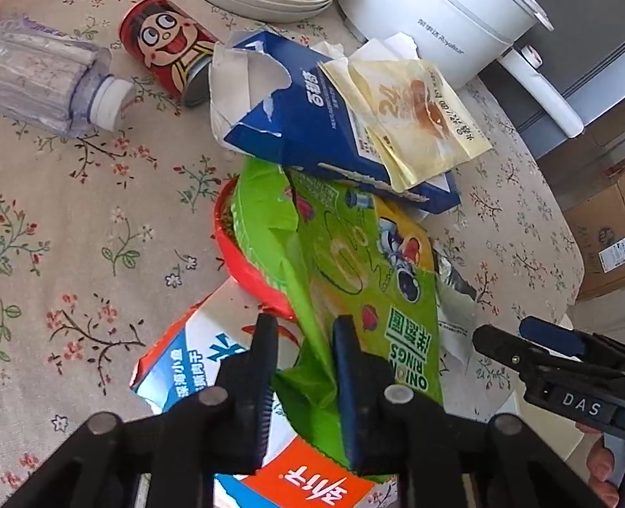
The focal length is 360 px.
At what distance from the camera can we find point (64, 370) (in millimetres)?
148

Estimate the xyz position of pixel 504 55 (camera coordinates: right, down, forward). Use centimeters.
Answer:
(26.4, -26.5, 38.8)

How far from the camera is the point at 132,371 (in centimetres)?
16.6

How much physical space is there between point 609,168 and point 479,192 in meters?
1.179

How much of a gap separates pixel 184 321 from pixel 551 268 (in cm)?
44.0

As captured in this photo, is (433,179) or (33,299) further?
(433,179)

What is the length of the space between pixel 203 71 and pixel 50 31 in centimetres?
11.0

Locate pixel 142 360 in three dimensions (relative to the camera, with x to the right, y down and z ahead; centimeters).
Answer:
(-7.8, 5.0, 15.0)

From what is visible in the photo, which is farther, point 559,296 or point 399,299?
point 559,296

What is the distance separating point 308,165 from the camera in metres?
0.181

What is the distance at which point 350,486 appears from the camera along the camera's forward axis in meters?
0.153

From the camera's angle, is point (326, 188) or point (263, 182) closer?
point (263, 182)

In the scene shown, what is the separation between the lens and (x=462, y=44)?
32.5 cm

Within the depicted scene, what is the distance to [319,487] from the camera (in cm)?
15.1

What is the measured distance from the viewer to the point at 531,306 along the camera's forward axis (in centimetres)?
34.5

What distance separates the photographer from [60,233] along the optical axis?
0.556 feet

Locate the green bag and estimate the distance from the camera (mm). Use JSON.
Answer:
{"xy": [367, 277], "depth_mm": 182}

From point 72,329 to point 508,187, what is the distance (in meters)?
0.472
